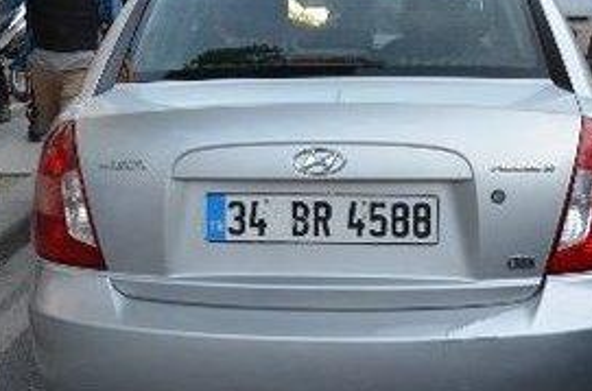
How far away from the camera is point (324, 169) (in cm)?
333

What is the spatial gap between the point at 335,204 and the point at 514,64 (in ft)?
2.63

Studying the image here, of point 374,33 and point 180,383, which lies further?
point 374,33

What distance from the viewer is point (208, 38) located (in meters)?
4.03

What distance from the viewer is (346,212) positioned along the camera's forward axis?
3382mm

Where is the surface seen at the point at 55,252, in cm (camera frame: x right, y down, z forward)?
(-65, 15, 361)

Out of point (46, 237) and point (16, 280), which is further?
point (16, 280)

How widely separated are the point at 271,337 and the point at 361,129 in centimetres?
56

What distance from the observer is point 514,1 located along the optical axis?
4151 millimetres

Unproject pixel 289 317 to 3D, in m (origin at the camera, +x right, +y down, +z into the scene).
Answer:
(-0.02, 0.30, 3.36)

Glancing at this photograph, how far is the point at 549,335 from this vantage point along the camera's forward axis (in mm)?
3359

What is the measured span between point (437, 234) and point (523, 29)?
91cm

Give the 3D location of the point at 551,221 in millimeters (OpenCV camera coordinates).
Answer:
(638, 63, 3401)

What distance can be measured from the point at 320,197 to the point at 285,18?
2.93ft

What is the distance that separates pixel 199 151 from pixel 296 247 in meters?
0.34

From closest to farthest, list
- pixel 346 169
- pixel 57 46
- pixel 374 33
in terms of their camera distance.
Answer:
pixel 346 169
pixel 374 33
pixel 57 46

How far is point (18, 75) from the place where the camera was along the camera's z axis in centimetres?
1261

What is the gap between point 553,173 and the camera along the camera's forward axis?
11.2ft

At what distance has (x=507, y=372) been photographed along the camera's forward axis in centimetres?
334

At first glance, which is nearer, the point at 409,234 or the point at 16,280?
the point at 409,234

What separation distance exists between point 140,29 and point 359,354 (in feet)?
4.66

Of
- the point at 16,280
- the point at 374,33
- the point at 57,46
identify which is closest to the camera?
the point at 374,33

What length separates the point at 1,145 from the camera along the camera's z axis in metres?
9.68
